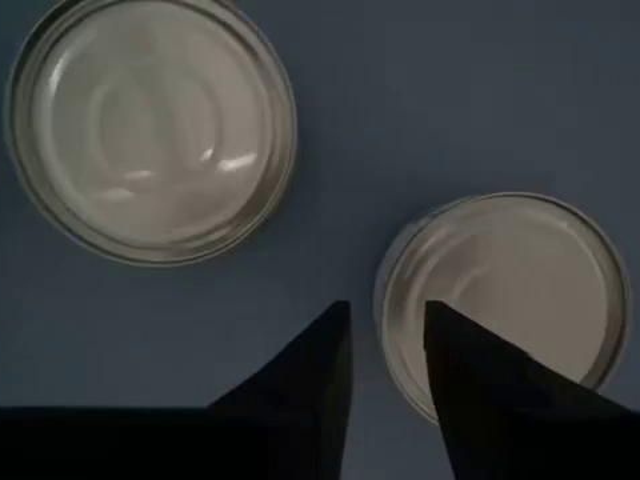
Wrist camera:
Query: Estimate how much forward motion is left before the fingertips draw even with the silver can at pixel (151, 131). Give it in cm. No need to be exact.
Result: 4 cm
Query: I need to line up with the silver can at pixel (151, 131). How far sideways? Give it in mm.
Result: left by 71 mm
